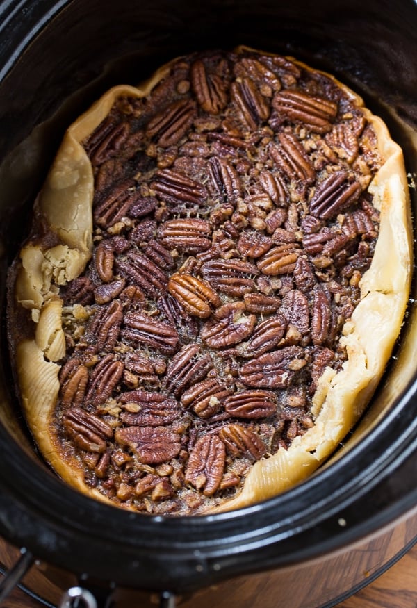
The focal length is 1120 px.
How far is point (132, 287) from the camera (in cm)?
52.5
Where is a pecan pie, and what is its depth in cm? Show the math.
Location: (210, 283)
Opposite edges: (119, 506), (304, 64)
Size in pixels = sqrt((304 - 119)**2 + (506 - 64)**2) = 479 px
True size ~ 22.6 cm
Depth = focal length * true size / size in pixels = 1120 * 22.6 / 479 = 52.8 cm
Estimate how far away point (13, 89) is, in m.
0.51
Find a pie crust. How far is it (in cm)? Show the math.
Location: (75, 249)
Opposite edges: (12, 283), (398, 329)
Size in pixels = sqrt((398 - 12)**2 + (329 - 283)**2) = 389 px
True size ~ 18.0 cm
Depth = focal length * true size / size in pixels = 1120 * 18.0 / 389 = 51.8 cm
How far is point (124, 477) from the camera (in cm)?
48.9
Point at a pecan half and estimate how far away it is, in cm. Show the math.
Location: (273, 368)
Opposite edges: (241, 380), (305, 356)
Size in pixels = sqrt((305 - 241)**2 + (380 - 356)**2) = 68 px
True size ~ 3.1 cm
Depth = focal length * true size / size in pixels = 1120 * 3.1 / 68 = 51.1 cm
